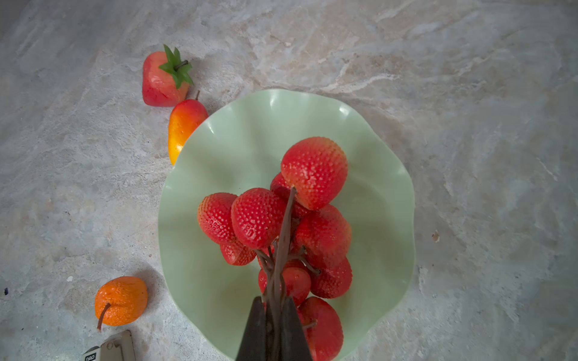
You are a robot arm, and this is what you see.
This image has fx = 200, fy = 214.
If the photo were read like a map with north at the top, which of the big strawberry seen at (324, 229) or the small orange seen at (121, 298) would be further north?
the big strawberry

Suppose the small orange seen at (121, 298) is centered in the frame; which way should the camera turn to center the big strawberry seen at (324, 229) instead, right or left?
right

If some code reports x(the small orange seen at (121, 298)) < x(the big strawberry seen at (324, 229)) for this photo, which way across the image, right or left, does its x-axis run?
right

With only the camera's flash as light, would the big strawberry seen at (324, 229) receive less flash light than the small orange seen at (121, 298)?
no

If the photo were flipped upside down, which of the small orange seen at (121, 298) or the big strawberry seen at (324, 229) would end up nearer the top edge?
the small orange

